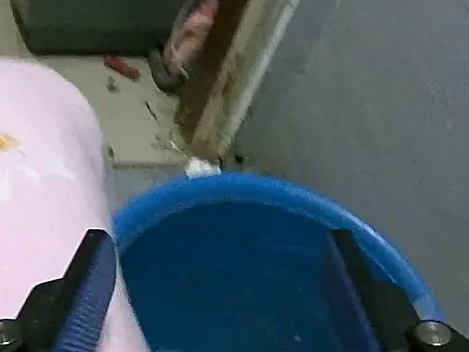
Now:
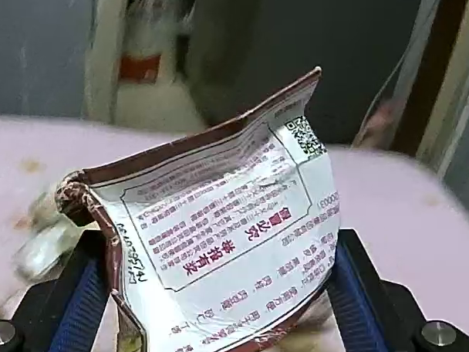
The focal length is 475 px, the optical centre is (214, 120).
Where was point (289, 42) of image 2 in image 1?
out of view
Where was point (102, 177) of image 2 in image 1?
moved
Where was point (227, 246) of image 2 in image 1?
out of view
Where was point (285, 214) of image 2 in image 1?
out of view
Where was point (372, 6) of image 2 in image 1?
out of view
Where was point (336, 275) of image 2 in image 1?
on the gripper
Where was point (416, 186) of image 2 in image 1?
out of view
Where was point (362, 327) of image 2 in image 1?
on the gripper
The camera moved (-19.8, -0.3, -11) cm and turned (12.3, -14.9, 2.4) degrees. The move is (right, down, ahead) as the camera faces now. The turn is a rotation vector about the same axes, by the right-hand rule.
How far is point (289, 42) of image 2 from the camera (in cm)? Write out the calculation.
Same point in image 1: out of view, so can't triangulate
Estimated depth: about 117.1 cm
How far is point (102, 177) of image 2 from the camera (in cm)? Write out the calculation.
Same point in image 1: it moved, so can't triangulate
Estimated depth: about 10.1 cm
